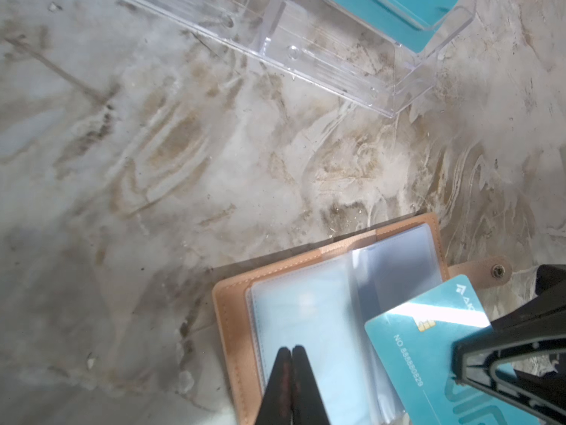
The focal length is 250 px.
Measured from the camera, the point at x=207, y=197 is 4.7 inches away.
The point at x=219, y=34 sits 5.0 inches from the camera.
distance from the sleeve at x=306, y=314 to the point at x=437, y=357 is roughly 2.7 inches
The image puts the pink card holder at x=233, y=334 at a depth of 4.3 inches.
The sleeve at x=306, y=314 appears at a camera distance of 4.9 inches.
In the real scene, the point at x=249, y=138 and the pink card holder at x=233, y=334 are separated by 3.4 inches, point to point.
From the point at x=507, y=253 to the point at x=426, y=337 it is 6.7 inches.
